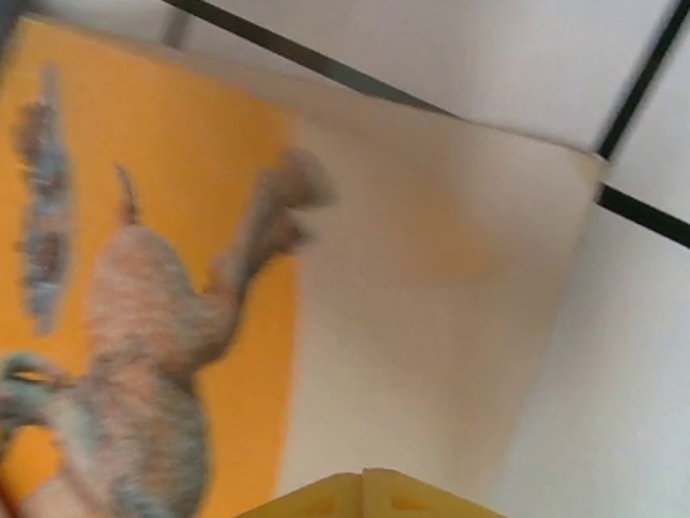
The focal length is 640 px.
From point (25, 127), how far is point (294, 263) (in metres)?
0.085

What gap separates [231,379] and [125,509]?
5.1cm

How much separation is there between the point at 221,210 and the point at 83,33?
0.059 meters

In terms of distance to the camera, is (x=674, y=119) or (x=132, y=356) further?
(x=132, y=356)

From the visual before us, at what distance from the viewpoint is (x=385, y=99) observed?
12.9 cm

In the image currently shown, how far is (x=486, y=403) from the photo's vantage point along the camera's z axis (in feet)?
0.416

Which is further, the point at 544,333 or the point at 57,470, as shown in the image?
the point at 57,470

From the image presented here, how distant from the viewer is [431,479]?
5.23 inches

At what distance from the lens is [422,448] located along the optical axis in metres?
0.133

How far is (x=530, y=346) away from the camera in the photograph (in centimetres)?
12.2

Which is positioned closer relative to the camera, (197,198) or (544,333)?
(544,333)

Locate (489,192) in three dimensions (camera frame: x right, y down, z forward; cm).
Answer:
(2.8, -1.3, 12.3)

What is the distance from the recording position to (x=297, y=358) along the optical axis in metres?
0.143

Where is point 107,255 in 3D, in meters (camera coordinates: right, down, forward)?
(-0.060, -0.001, 0.161)

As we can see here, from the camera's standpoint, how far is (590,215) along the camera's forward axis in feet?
0.380

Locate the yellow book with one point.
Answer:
(138, 263)

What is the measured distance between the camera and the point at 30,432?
177 millimetres

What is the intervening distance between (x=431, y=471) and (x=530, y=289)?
4.4 centimetres
